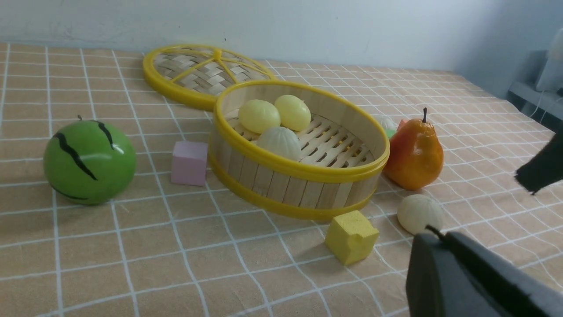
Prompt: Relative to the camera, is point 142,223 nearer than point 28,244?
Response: no

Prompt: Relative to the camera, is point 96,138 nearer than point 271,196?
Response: yes

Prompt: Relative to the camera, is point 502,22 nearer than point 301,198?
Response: no

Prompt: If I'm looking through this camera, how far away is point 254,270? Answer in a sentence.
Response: Relative to the camera, point 254,270 sits at a depth of 35.6 cm.

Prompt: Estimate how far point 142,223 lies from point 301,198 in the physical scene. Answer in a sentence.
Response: distance from point 301,198 to point 142,223 is roughly 15.9 cm

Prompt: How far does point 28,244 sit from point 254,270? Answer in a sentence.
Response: The distance from point 254,270 to point 28,244 is 18.5 cm.

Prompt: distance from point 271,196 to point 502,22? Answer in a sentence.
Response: The actual distance between point 271,196 and point 502,22 is close to 98.7 cm.

